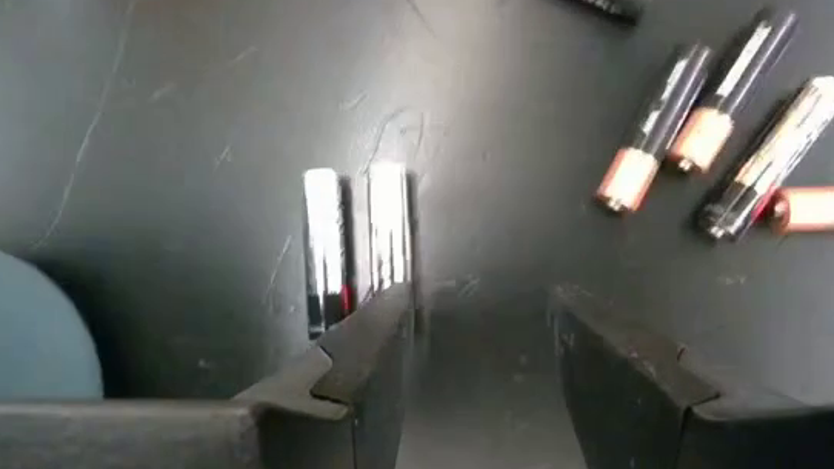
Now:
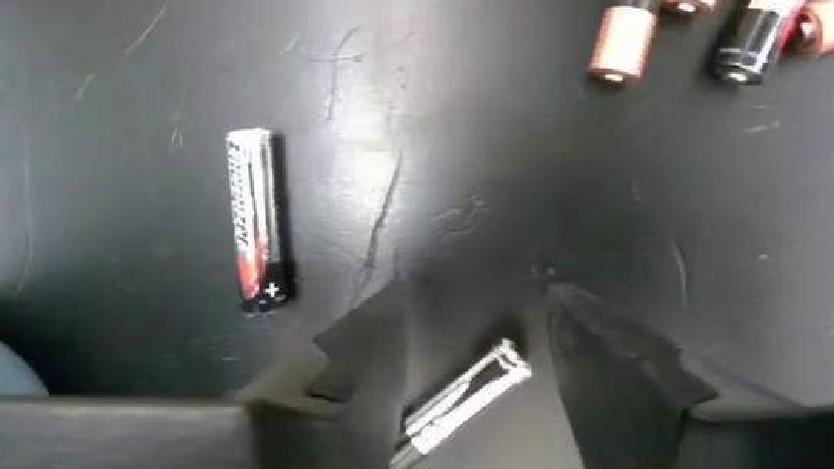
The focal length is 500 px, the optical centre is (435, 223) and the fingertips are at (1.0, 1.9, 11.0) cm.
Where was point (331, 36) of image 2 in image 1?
[384, 106]
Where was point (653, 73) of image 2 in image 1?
[647, 210]
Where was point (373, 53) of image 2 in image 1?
[416, 130]
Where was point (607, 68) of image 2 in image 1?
[610, 196]
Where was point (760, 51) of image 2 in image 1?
[738, 217]
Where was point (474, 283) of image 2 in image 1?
[465, 355]
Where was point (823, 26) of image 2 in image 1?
[791, 210]
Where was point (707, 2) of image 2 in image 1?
[701, 166]
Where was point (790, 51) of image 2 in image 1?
[763, 223]
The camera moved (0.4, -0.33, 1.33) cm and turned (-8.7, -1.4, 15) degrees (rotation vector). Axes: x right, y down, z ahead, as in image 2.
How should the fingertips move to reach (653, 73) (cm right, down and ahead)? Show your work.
In image 1: (647, 210)
Lens distortion: small
Corrected for the turn = (647, 210) rotated by (8.7, 1.4, -15) degrees = (646, 75)
Parallax in x = 646 - 653 = -7 px, too small to triangulate
Depth ≈ 10.9 cm
Right of the camera = (x - centre x) × depth / focal length = (653 - 435) × 10.9 / 500 = 4.8 cm
Down from the camera = (y - centre y) × depth / focal length = (73 - 223) × 10.9 / 500 = -3.3 cm
Offset = (right, down, depth) - fingertips = (4.8, -3.3, 10.9) - (1.0, 1.9, 11.0) = (3.8, -5.2, -0.1) cm
Would closing now pinch that exact spot? no
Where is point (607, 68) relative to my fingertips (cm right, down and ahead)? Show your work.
In image 1: (610, 196)
Lens distortion: small
Corrected for the turn = (610, 196) rotated by (8.7, 1.4, -15) degrees = (605, 71)
Parallax in y = 71 - 68 = 3 px, too small to triangulate
Depth ≈ 10.3 cm
Right of the camera = (x - centre x) × depth / focal length = (607 - 435) × 10.3 / 500 = 3.5 cm
Down from the camera = (y - centre y) × depth / focal length = (68 - 223) × 10.3 / 500 = -3.2 cm
Offset = (right, down, depth) - fingertips = (3.5, -3.2, 10.3) - (1.0, 1.9, 11.0) = (2.5, -5.1, -0.7) cm
Would closing now pinch that exact spot? no
